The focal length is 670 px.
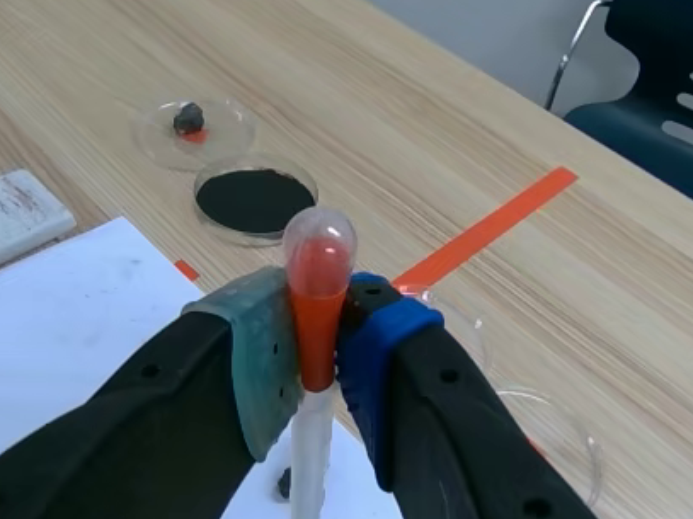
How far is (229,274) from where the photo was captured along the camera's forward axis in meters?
0.45

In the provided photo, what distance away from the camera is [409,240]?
49.3 centimetres

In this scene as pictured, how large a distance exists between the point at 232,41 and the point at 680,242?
17.47 inches

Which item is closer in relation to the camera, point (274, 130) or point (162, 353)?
point (162, 353)

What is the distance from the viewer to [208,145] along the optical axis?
21.16 inches

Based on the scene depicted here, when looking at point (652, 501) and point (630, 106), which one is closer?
point (652, 501)

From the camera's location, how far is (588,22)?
1.17 metres

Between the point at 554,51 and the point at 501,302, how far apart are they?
3.083 ft

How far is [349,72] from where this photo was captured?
64.1 cm

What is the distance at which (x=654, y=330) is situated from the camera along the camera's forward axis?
18.17 inches

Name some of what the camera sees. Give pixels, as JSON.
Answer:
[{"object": "dropper", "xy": [310, 468]}]

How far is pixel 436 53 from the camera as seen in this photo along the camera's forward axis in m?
0.69

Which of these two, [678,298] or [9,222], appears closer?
[9,222]

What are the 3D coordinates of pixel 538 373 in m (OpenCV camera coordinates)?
(0.125, 0.074, 0.424)

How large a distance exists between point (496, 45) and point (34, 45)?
0.88 m

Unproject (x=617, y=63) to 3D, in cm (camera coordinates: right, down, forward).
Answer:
(49.7, -35.9, 120.3)

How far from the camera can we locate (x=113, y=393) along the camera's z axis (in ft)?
0.27

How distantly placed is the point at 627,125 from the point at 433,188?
30.96 inches
